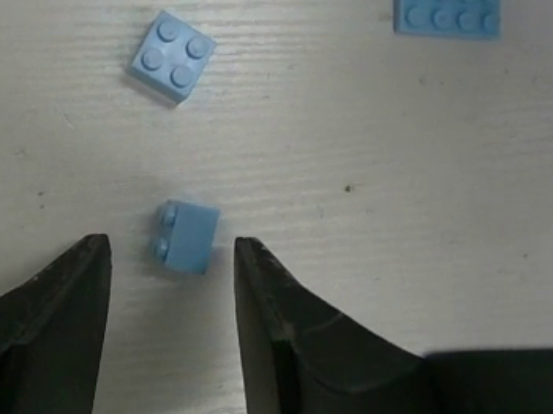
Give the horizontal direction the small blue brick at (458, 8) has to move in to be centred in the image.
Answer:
Left
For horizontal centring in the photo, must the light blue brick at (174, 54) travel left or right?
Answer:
Right
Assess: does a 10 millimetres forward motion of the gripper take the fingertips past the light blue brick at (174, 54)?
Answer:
No
